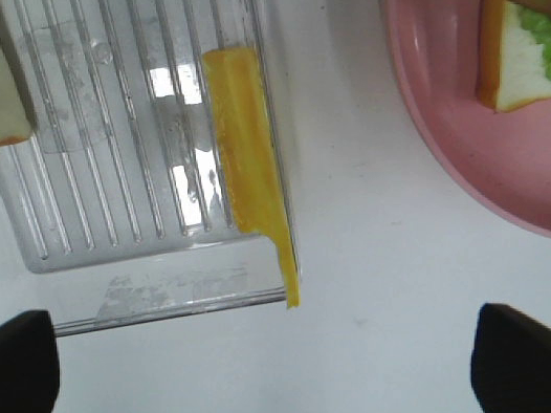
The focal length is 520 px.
- To bring the sandwich seen at (541, 36) within the gripper's grasp, should the gripper travel toward the camera image's right side?
- Yes
- The sandwich seen at (541, 36) should sit in the middle of the final image. Trimming is not allowed, only adding canvas: which side, left or right?
- Right
